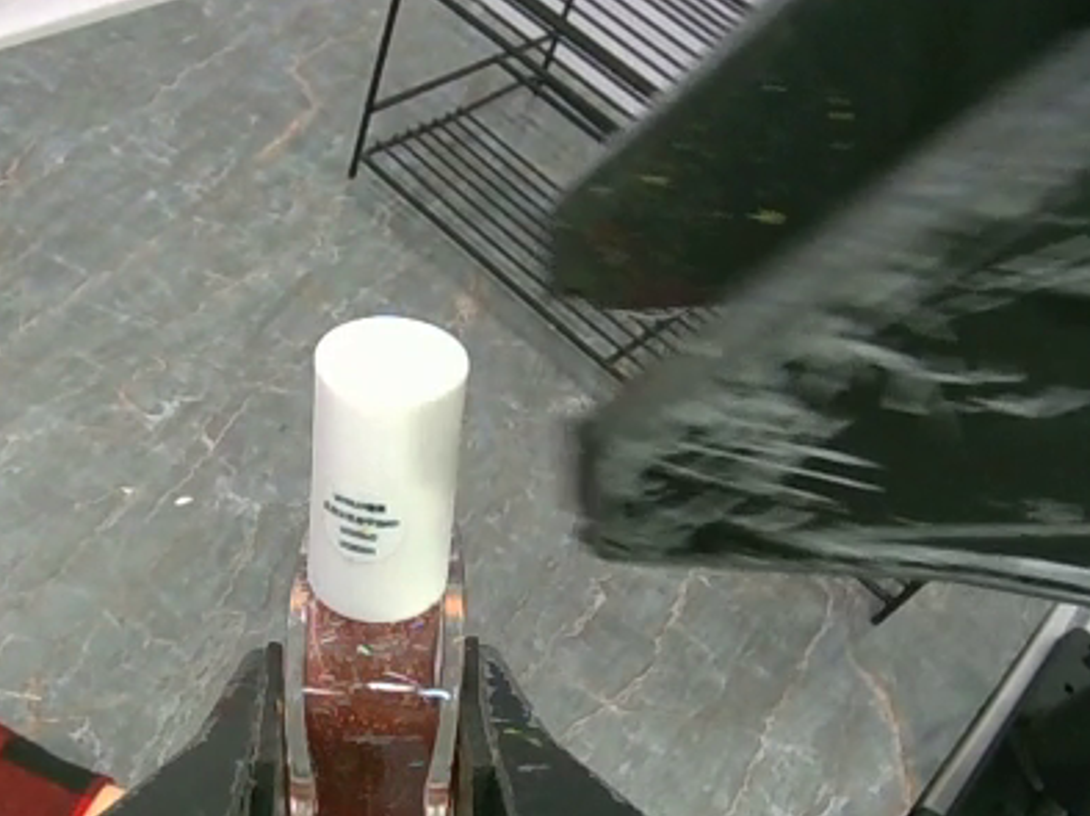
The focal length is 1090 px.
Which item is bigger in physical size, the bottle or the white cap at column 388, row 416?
the bottle
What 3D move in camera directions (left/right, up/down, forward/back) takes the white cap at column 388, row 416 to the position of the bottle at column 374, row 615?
left: 0.2 cm, then down: 2.0 cm, then forward: 1.6 cm
